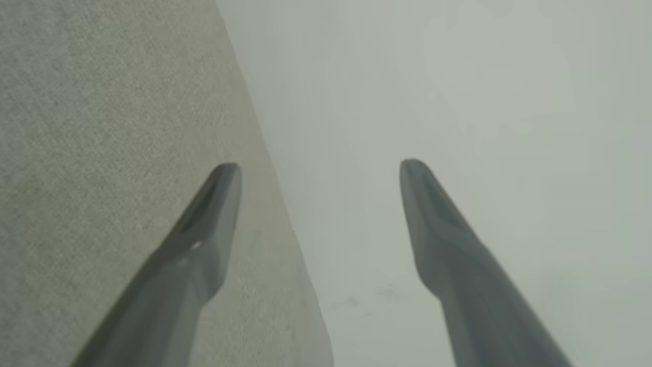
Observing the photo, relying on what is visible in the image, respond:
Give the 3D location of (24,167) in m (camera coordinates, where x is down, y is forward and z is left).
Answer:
(-0.006, 0.155, 0.115)

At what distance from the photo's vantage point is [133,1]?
0.219 metres

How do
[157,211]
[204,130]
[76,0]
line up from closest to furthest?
[76,0]
[157,211]
[204,130]

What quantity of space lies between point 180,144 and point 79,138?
0.252 ft

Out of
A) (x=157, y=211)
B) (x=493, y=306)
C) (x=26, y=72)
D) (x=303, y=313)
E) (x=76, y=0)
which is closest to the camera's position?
(x=493, y=306)

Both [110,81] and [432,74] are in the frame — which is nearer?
[110,81]

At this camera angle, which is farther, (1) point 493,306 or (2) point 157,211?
(2) point 157,211

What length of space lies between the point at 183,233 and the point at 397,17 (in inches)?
19.43

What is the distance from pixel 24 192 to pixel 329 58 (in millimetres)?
448

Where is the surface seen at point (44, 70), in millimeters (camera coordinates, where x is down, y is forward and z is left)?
(-47, 164, 116)

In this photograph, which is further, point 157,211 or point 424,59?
point 424,59

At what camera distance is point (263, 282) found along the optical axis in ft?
1.221

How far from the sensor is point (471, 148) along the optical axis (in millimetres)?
610

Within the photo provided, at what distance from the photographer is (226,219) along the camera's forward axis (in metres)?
0.095

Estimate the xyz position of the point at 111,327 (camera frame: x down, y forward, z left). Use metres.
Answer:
(0.023, 0.067, 0.034)

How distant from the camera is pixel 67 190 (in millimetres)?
173

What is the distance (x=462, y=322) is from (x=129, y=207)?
18.4cm

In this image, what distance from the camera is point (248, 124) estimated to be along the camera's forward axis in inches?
14.35

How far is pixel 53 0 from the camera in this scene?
0.169m

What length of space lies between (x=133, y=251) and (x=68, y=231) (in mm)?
40

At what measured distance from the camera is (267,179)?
1.315 feet

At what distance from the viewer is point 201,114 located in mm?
282
